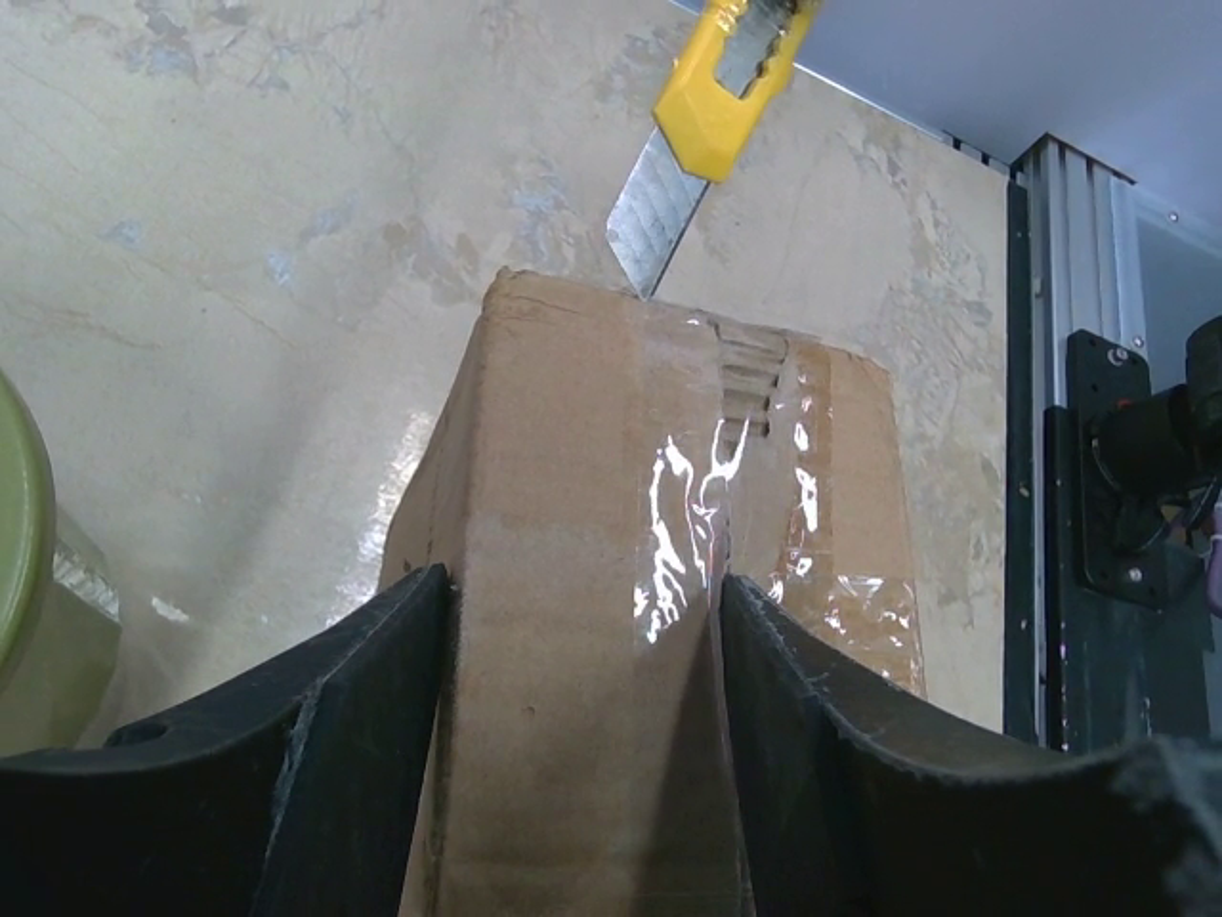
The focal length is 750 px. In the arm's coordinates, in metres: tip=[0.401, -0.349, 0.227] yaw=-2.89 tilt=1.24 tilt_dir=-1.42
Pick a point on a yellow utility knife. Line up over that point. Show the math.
Yellow utility knife: pixel (716, 79)
Spot straight below the gripper: (582, 587)
Offset right in the picture ≈ 0.017 m
Offset up in the picture ≈ 0.099 m
Picture right, in the arm's axes = (cos(yaw), sin(yaw)) = (cos(-2.89), sin(-2.89)) = (-0.969, -0.249)
Picture up, in the arm's axes = (-sin(yaw), cos(yaw)) = (0.249, -0.969)
Move = offset right · picture right + offset up · picture up = 0.017 · (-0.969, -0.249) + 0.099 · (0.249, -0.969) = (0.008, -0.100) m
Target = tip + move = (0.401, -0.349) + (0.008, -0.100) = (0.409, -0.449) m
Length of the move = √(0.008² + (-0.100)²) = 0.100 m
Already lined up (within 0.02 m)? 0.100 ≥ 0.02, so no
